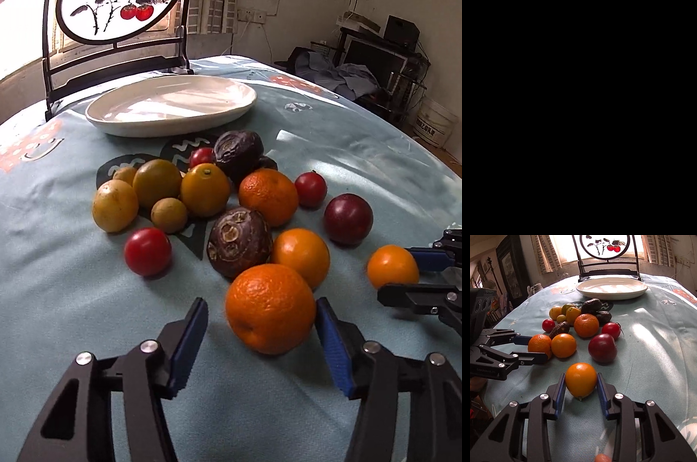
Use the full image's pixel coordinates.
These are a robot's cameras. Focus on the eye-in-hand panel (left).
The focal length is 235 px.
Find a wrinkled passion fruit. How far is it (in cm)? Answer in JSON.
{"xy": [240, 242], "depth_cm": 12.8}
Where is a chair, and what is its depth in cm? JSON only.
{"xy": [118, 71], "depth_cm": 36.0}
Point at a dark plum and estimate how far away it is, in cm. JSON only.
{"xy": [347, 218], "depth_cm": 15.8}
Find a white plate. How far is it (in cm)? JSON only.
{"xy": [169, 128], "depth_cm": 20.8}
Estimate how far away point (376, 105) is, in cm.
84.7
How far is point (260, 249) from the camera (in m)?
0.127
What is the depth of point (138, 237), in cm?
12.3
